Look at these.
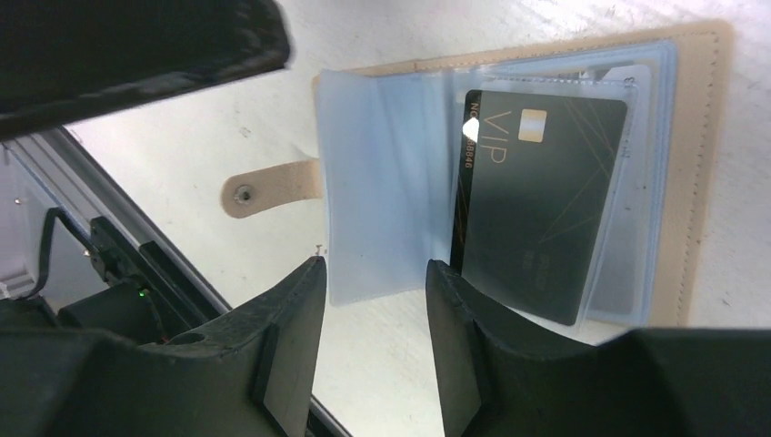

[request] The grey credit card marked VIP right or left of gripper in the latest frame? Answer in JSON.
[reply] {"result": "right"}
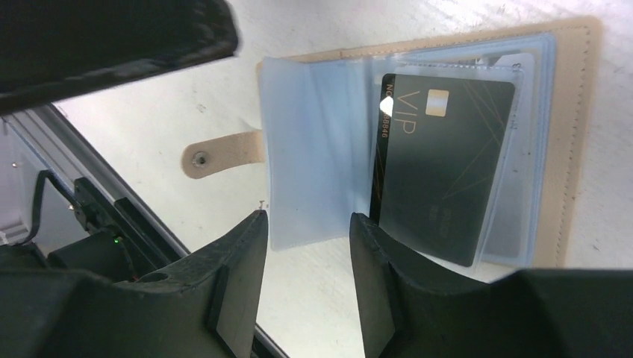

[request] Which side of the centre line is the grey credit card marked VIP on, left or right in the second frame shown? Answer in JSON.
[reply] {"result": "right"}
